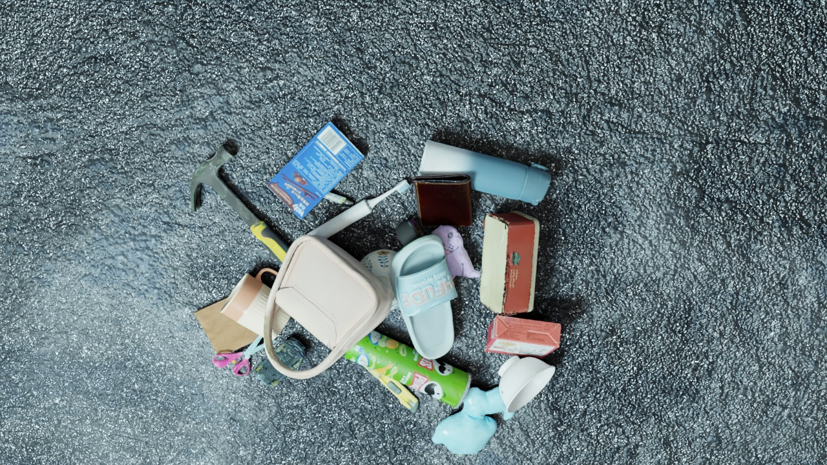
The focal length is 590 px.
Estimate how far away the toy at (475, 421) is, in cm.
113.7
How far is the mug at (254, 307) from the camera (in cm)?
108.3
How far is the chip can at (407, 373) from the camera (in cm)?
110.2
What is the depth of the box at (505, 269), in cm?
102.0
